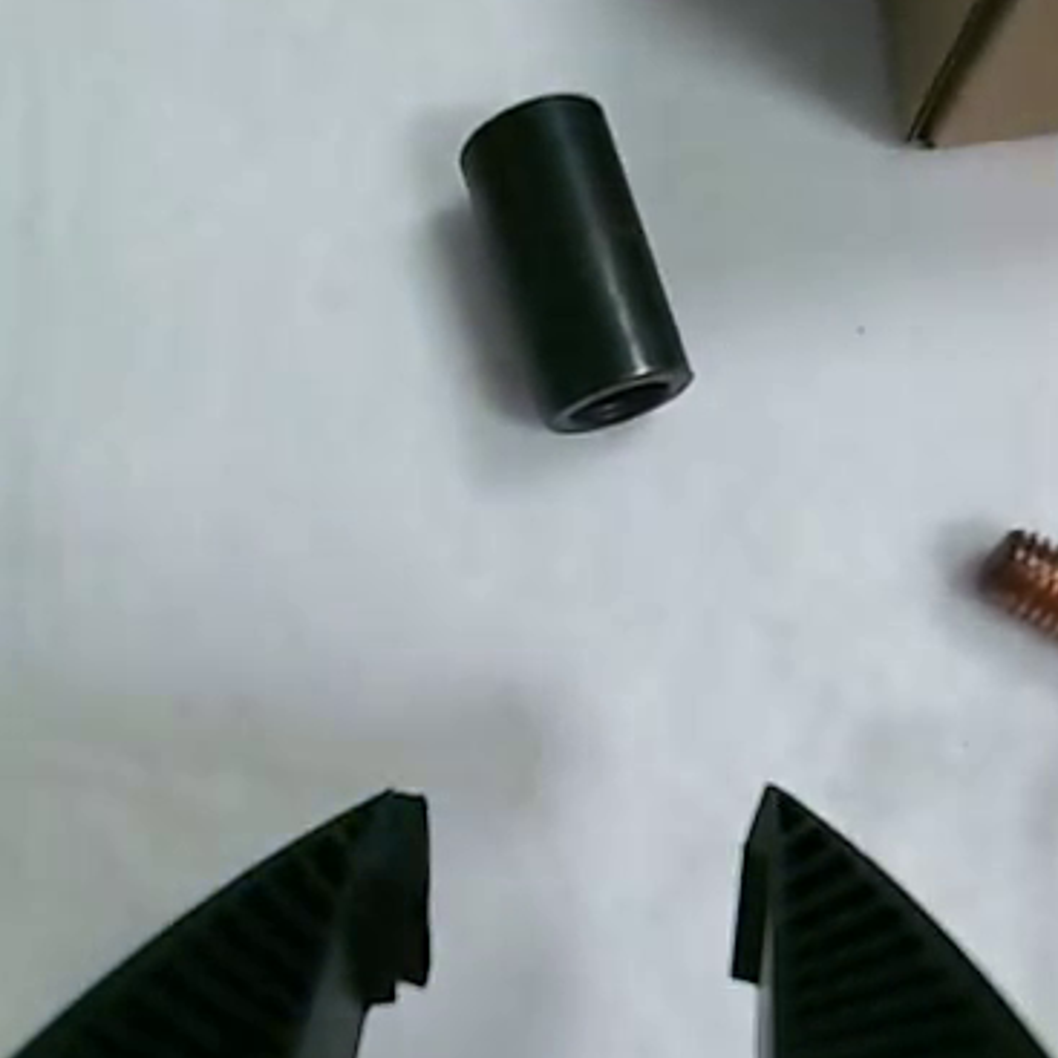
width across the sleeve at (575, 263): 1.8 centimetres.
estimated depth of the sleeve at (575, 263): 15.3 centimetres.
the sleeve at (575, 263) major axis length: 3.9 centimetres.
